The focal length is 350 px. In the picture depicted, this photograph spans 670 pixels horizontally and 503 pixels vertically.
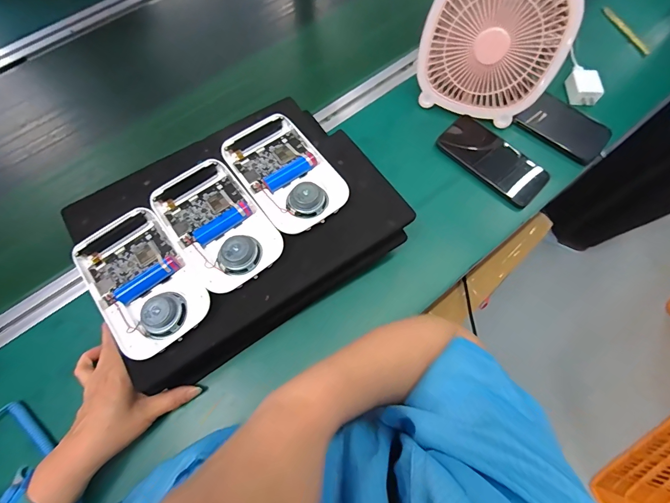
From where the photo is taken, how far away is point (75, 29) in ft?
2.010

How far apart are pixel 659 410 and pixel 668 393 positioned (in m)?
0.068

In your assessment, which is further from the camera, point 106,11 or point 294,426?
point 106,11

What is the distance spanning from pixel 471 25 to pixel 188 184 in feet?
1.393

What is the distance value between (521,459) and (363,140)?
0.449 m

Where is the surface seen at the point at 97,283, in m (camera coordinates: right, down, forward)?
(-0.250, 0.034, 0.361)

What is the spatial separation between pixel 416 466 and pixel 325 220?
250 mm

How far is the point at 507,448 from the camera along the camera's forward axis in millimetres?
218

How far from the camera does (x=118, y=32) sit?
2.007 feet

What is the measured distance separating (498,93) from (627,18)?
0.365 meters

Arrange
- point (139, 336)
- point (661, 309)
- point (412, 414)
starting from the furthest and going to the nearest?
1. point (661, 309)
2. point (139, 336)
3. point (412, 414)

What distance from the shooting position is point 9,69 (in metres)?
0.577

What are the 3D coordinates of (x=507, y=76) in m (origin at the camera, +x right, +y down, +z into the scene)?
(0.245, -0.248, 0.499)

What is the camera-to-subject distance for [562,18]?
444 millimetres

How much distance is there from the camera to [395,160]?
52.1cm

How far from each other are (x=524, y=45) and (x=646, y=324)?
1.213 metres

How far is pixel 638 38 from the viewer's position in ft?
2.055

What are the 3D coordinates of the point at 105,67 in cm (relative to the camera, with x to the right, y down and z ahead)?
(-37.7, -30.1, 57.1)

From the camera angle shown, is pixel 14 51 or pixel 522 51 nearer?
pixel 522 51

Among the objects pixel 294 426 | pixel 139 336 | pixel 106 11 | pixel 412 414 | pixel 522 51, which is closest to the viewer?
pixel 294 426

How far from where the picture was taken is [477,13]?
0.464 m

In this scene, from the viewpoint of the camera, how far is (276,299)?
36.6 centimetres

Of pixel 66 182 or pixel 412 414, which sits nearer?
pixel 412 414
